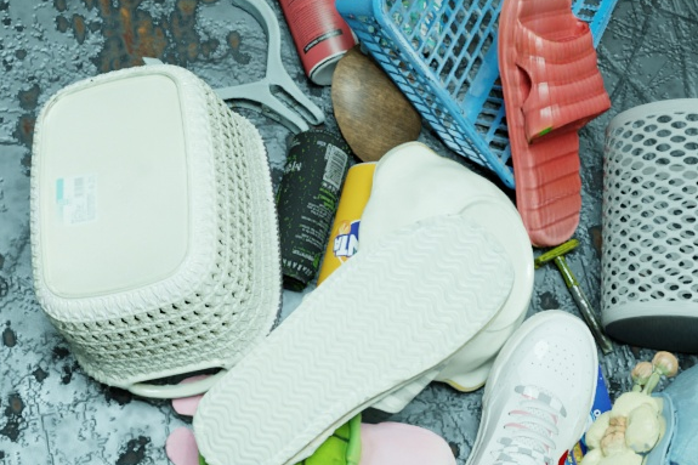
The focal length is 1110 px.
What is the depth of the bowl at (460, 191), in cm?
91.9
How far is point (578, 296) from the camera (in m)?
0.985
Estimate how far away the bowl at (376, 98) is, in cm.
98.5
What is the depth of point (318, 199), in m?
0.937
